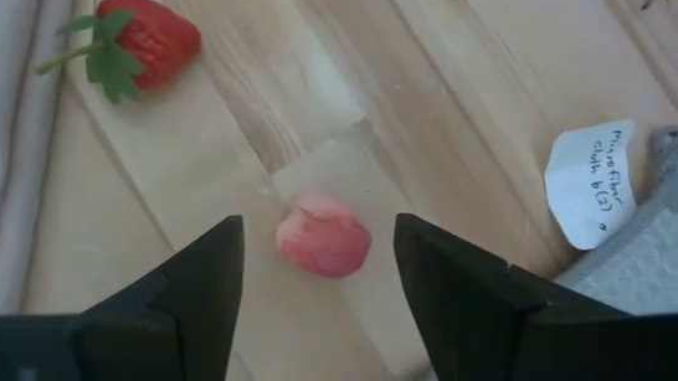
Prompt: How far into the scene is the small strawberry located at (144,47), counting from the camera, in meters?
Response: Roughly 0.130 m.

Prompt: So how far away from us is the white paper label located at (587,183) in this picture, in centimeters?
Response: Depth: 15.4 cm.

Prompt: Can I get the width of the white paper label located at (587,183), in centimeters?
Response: Roughly 3.2 cm.

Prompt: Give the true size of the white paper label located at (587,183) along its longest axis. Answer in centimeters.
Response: My estimate is 4.6 cm.

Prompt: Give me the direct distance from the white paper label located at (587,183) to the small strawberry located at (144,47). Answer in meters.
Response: Just about 0.170 m.

